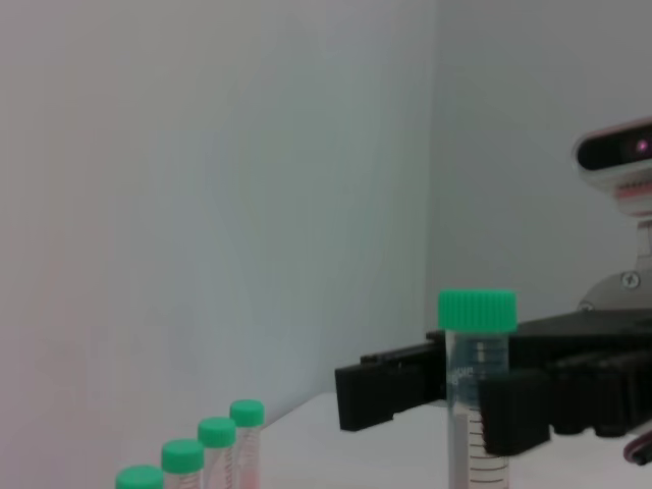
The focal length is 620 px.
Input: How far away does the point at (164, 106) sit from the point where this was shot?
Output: Roughly 0.479 m.
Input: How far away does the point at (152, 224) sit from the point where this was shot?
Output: Roughly 0.479 m.
